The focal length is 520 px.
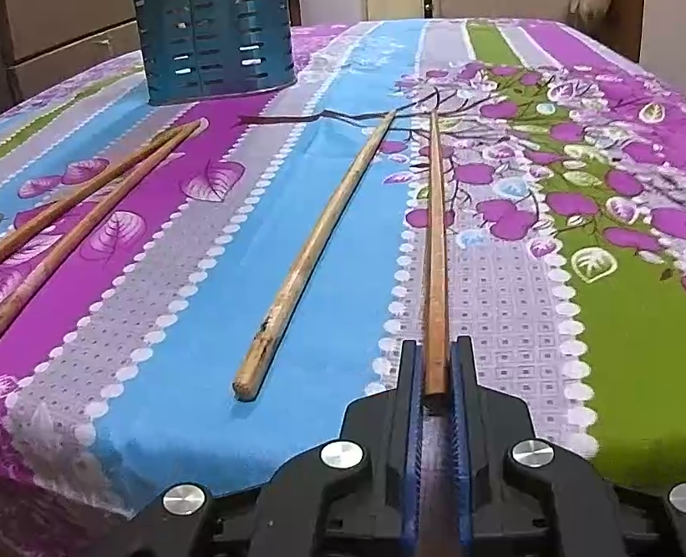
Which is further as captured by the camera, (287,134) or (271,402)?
(287,134)

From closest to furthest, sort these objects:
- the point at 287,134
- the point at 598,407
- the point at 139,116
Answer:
the point at 598,407, the point at 287,134, the point at 139,116

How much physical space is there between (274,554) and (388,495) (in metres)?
0.023

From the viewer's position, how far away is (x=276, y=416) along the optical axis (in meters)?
0.136

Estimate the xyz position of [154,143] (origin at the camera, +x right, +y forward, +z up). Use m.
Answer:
(-0.137, 0.340, 0.091)

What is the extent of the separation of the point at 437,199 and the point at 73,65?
1.021 metres

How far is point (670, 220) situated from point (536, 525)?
0.174 metres

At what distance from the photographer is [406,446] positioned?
0.090 m

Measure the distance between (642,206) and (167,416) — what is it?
204 mm

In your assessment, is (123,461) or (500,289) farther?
(500,289)

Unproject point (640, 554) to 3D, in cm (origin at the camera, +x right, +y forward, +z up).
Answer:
(4.2, 6.1, -4.4)

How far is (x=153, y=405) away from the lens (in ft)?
0.471

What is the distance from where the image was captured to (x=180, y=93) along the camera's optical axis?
0.434 meters

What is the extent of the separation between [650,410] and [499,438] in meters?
0.058

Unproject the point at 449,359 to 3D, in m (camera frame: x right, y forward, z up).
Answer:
(0.027, 0.132, -0.021)

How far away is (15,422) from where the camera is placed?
14.2 centimetres

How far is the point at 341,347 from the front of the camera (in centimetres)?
15.6

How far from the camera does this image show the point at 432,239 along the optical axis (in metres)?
0.191

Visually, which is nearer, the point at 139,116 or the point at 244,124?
the point at 244,124

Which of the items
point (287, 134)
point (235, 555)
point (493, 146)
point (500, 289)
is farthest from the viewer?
point (287, 134)

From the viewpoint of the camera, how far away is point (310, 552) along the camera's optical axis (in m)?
0.063

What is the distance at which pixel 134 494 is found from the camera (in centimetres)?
13.6

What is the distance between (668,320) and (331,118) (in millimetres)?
259
